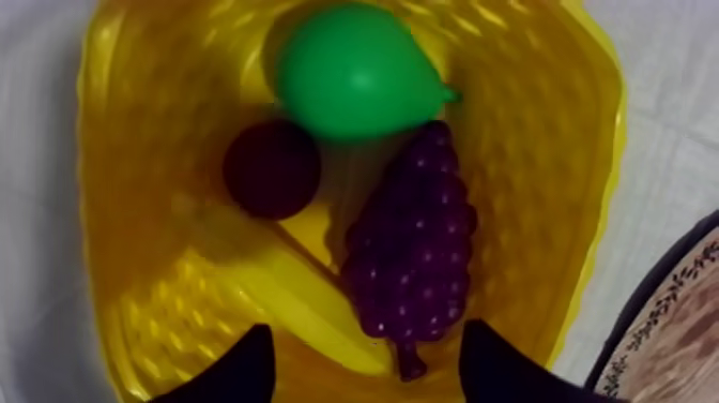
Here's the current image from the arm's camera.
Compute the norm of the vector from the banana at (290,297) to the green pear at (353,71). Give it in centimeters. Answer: 12.2cm
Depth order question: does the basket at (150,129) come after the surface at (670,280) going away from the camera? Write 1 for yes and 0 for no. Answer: 0
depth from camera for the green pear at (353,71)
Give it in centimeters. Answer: 16.9cm
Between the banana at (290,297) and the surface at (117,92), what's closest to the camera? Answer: the surface at (117,92)
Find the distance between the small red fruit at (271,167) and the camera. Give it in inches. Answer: 8.3in
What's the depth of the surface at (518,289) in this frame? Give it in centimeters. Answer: 16.9cm
